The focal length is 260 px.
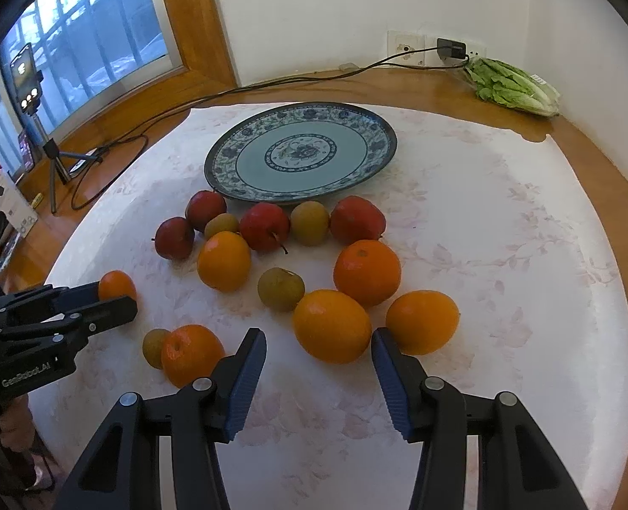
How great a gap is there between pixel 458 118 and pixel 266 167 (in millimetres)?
272

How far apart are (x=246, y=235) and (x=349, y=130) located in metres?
0.166

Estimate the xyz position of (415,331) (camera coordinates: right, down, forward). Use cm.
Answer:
(4.4, 3.3, 10.4)

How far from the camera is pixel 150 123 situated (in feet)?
1.430

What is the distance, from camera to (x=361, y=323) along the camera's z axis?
11.0 cm

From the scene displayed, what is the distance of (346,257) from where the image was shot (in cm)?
13.3

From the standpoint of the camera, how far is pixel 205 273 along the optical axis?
14.3 cm

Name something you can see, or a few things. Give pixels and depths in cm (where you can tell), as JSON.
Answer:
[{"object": "tripod", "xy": [51, 150]}, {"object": "wooden table", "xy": [594, 152]}, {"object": "black cable", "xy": [120, 141]}, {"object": "wall socket", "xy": [408, 46]}, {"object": "blue patterned plate", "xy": [231, 152], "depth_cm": 24.3}]

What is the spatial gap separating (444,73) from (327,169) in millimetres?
488

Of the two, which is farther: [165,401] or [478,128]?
[478,128]

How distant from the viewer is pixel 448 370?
0.376 feet

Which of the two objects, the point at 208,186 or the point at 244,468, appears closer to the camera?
the point at 244,468

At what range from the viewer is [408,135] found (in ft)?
0.799

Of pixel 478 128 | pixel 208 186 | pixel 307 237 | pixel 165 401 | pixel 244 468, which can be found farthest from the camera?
pixel 478 128

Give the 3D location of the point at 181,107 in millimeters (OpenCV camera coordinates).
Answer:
(-287, -322, 446)

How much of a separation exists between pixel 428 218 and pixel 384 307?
7.9 centimetres

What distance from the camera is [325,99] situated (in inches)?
13.85

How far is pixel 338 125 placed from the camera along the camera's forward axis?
0.255 meters
